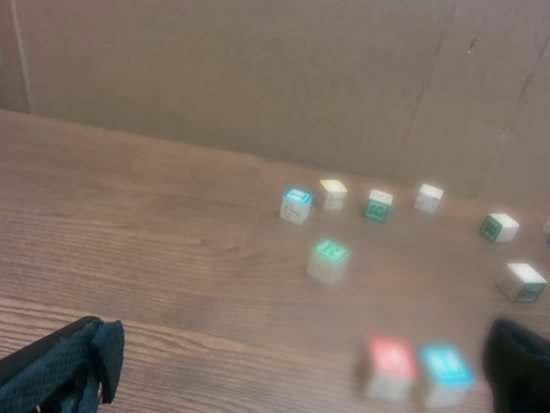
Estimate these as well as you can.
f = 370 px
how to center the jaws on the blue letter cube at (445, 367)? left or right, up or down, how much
0.115 metres to the right, 0.152 metres down
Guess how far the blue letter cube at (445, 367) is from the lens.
0.271 metres
